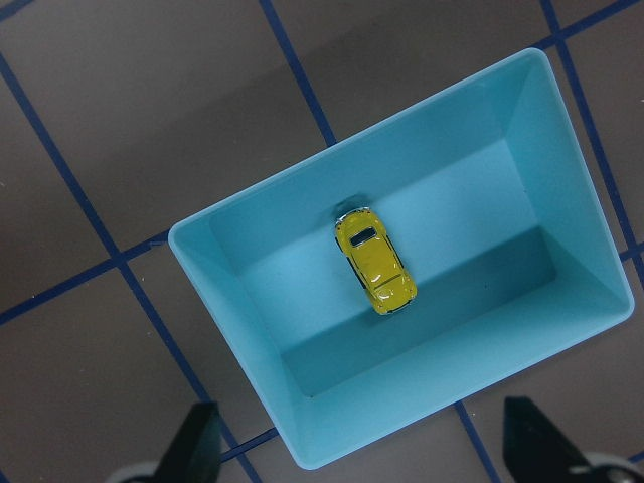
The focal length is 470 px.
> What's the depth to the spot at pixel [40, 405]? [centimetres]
Approximately 50.0 centimetres.
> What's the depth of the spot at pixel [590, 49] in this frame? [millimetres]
The spot at pixel [590, 49] sits about 469 millimetres away.
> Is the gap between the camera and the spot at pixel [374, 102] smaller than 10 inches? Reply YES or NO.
NO
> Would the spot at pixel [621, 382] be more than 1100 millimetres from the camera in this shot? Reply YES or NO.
NO
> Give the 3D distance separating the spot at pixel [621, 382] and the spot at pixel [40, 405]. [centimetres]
64.9 centimetres
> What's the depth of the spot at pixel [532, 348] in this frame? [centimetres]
40.7 centimetres.
